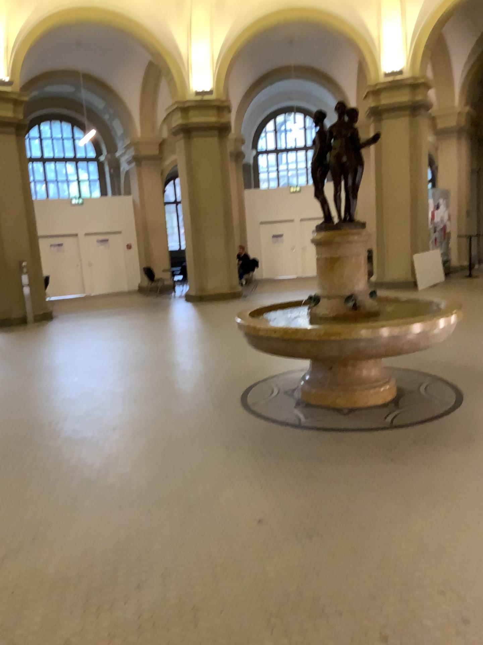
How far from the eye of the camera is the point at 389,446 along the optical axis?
3707 millimetres

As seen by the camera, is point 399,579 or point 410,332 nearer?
point 399,579

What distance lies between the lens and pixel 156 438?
414 cm

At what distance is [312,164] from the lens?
15.5ft

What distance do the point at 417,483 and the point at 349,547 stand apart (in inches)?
30.5

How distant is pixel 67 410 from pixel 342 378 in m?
2.50

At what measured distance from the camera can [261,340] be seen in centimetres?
430

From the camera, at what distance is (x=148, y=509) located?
3.04m

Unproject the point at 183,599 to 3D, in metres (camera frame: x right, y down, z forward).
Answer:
(-0.25, 1.18, 2.26)

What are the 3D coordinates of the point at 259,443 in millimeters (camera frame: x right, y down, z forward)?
(122, 899, 3904)

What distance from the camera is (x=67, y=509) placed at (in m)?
3.11

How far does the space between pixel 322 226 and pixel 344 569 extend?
2.98 m

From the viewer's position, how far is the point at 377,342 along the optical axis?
3.91 m

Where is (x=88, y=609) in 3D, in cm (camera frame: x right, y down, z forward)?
(-65, 121, 223)

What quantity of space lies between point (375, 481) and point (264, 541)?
2.91 feet

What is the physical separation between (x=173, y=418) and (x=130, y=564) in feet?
6.84

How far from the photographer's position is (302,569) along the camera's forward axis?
2406mm

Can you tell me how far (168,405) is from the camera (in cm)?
493

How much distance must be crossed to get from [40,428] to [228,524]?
7.65ft
